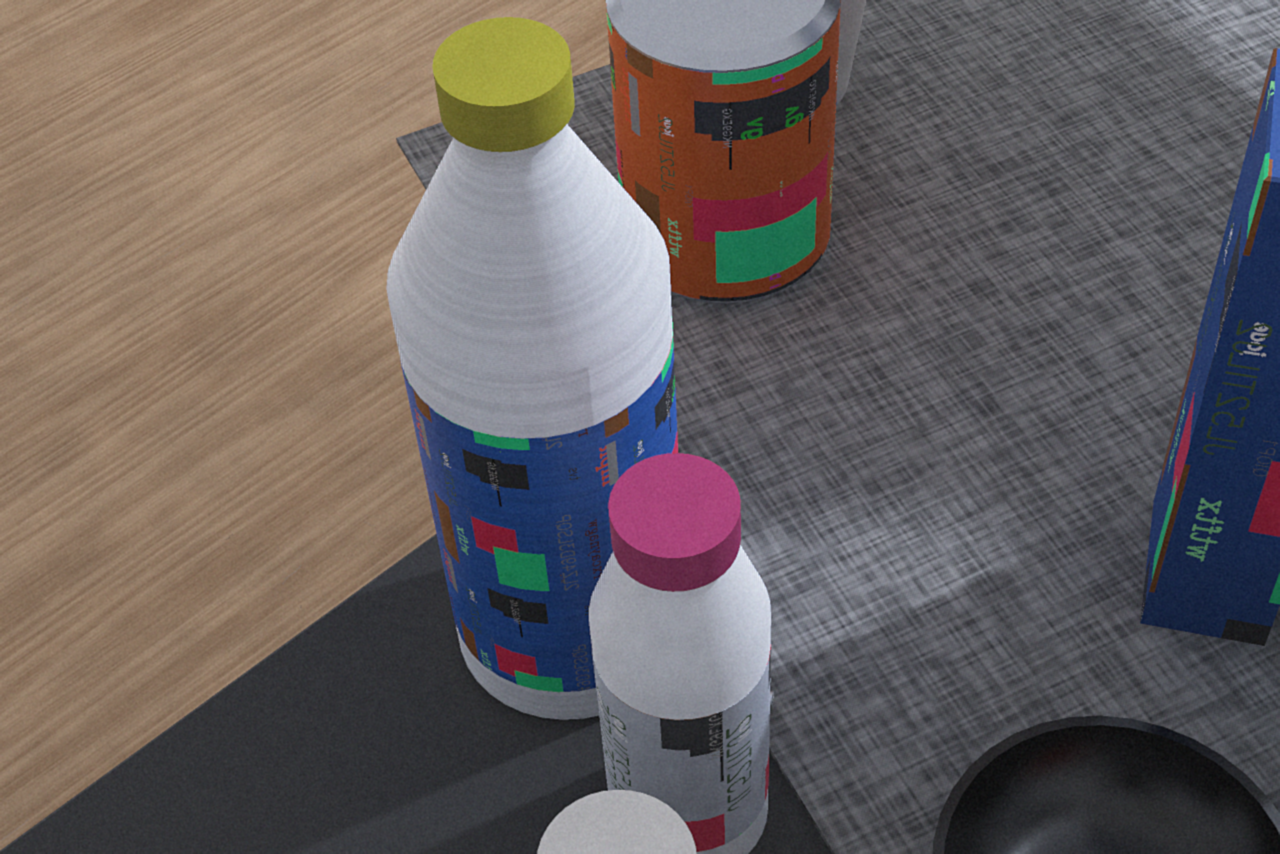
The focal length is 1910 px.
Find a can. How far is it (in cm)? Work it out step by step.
Pixel: (728, 136)
Endpoints: (616, 151), (833, 151)
Apparent size = 833 - 616 = 217 px
Actual size ≈ 7.1 cm
Distance from the camera = focal length · actual size / apparent size = 1910 · 7.1 / 217 = 62.5 cm
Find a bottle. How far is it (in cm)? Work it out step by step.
Pixel: (528, 360)
Endpoints: (403, 375), (673, 361)
Apparent size = √((673 - 403)² + (375 - 361)²) = 270 px
Actual size ≈ 6.6 cm
Distance from the camera = focal length · actual size / apparent size = 1910 · 6.6 / 270 = 46.7 cm
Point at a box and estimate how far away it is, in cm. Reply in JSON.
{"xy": [1228, 426], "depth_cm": 49.7}
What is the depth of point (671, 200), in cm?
62.7
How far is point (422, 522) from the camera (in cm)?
140.4
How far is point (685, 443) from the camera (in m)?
0.623
